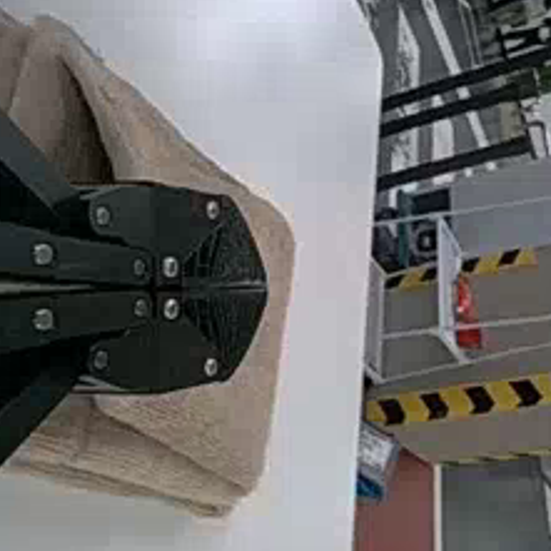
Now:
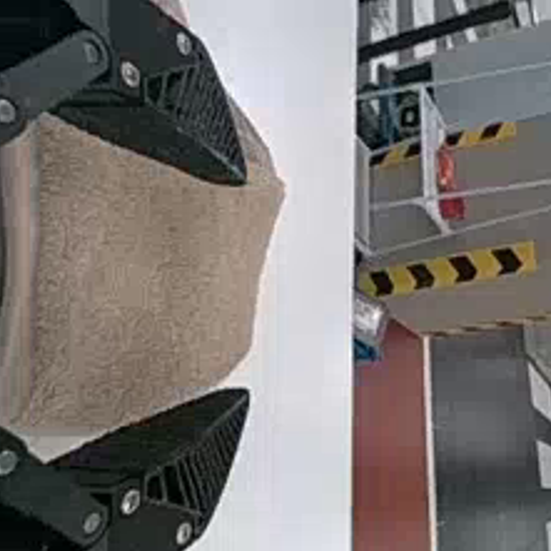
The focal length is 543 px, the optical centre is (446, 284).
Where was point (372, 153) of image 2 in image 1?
[388, 276]
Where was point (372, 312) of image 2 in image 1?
[381, 445]
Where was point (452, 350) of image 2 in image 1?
[465, 477]
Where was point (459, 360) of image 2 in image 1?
[472, 488]
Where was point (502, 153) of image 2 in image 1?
[521, 281]
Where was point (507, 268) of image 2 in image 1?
[526, 400]
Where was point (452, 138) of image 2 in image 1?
[469, 264]
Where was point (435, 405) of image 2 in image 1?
[445, 542]
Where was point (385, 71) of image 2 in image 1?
[403, 196]
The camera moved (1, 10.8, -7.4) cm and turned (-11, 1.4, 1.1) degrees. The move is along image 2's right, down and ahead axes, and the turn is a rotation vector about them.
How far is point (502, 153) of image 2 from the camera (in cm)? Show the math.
Same point in image 1: (521, 281)
Lens distortion: small
Corrected for the turn = (521, 281) rotated by (11, -1.4, -1.1) degrees = (508, 174)
Disparity in y = 174 - 153 = 21 px
Pixels from centre = 174 - 284 = -110 px
Depth = (focal length * move down - pixels from centre * move ahead) / disparity = (543 * 10.8 - (-110) * (-7.4)) / 21 = (5864.4 - 814) / 21 = 5050.4 / 21 = 240.5 cm
